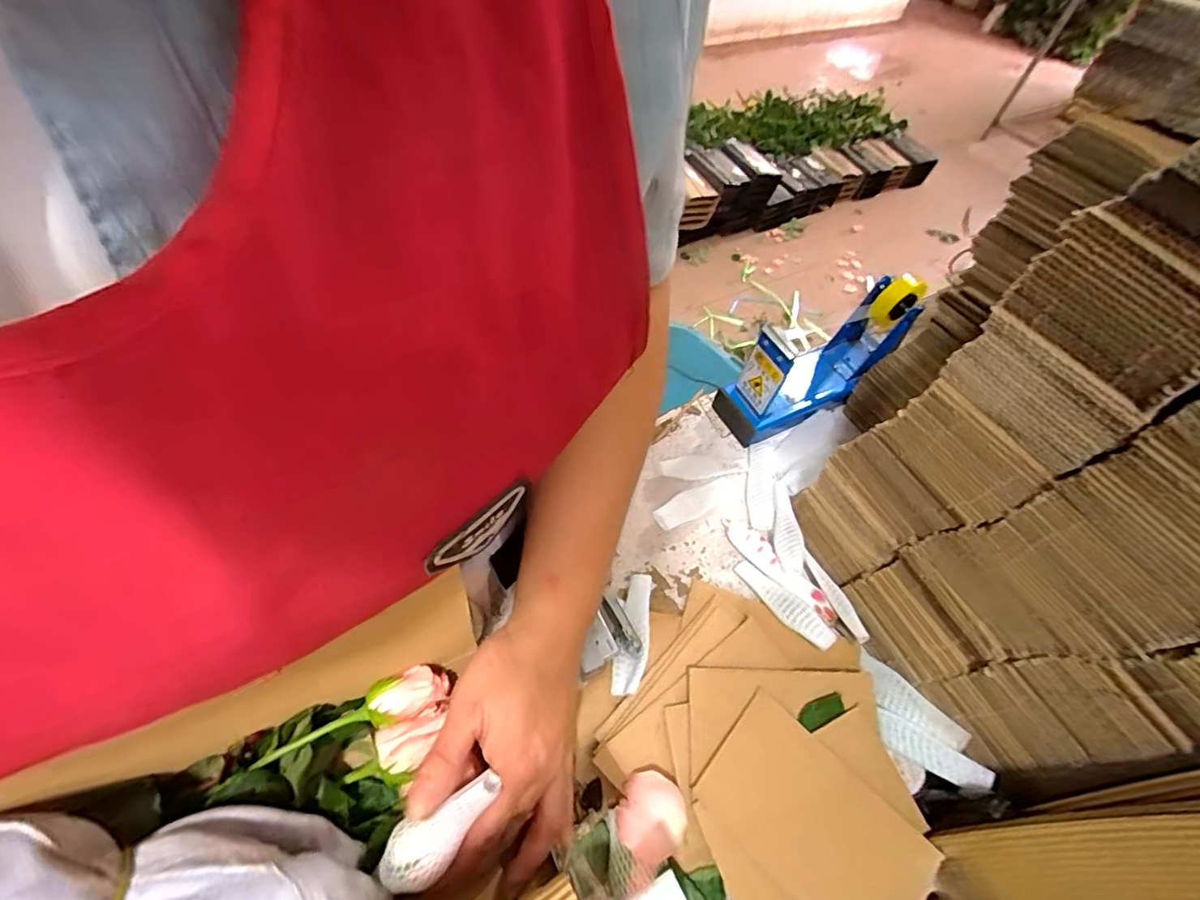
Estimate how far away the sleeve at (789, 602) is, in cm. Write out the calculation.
Opposite edges: (734, 570), (835, 641)
Actual size: about 10.0 cm
Apparent size = sqrt((835 - 734)^2 + (641 - 570)^2) = 123 px
Focal length: about 530 px
Depth = focal length * actual size / apparent size = 530 * 10.0 / 123 = 43.1 cm
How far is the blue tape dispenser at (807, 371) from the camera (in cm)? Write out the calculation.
Opposite edges: (714, 408), (923, 306)
Actual size: about 23.1 cm
Apparent size = sqrt((923 - 714)^2 + (408 - 306)^2) = 233 px
Depth = focal length * actual size / apparent size = 530 * 23.1 / 233 = 52.5 cm
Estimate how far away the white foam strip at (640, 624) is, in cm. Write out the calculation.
Opposite edges: (641, 574), (625, 696)
Actual size: about 9.5 cm
Apparent size = sqrt((641 - 625)^2 + (696 - 574)^2) = 123 px
Depth = focal length * actual size / apparent size = 530 * 9.5 / 123 = 40.9 cm
